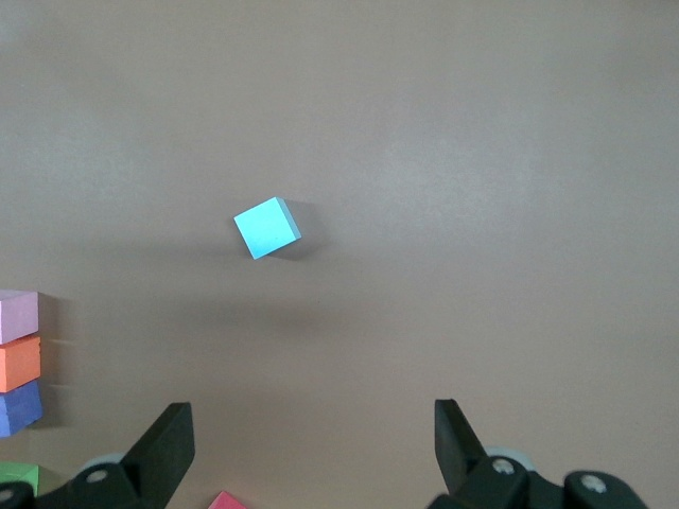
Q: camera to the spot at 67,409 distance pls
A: Roughly 0.613 meters.
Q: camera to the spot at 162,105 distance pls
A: Roughly 0.562 meters.
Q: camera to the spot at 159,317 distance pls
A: Roughly 0.591 meters.
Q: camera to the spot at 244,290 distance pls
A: Roughly 0.581 meters.
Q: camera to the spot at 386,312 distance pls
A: Roughly 0.574 meters.
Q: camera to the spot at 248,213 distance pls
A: Roughly 0.507 meters.
